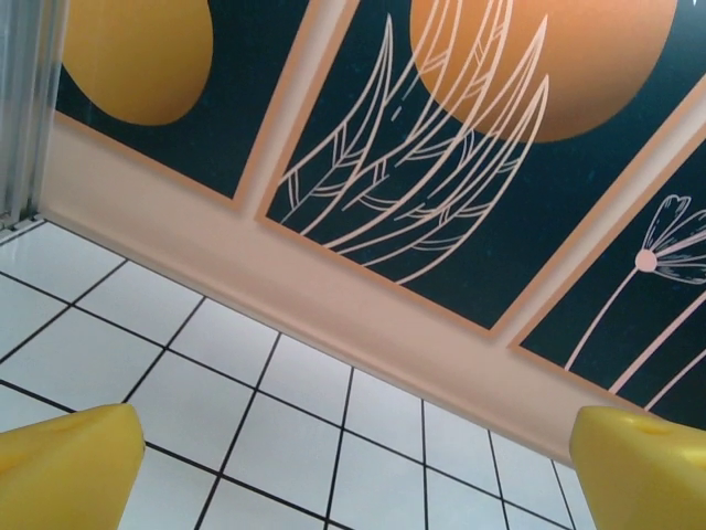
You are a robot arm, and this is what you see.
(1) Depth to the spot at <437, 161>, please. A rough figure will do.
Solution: 46 cm
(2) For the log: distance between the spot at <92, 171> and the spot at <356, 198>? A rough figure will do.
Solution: 32 cm
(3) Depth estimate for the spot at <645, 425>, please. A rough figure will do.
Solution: 8 cm
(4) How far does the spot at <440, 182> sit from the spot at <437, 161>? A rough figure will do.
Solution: 2 cm
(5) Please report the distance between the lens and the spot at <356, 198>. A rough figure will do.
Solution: 49 cm
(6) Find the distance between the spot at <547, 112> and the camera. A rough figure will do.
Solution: 42 cm
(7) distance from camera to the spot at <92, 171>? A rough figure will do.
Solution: 51 cm
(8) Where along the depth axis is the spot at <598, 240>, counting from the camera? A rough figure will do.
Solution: 47 cm
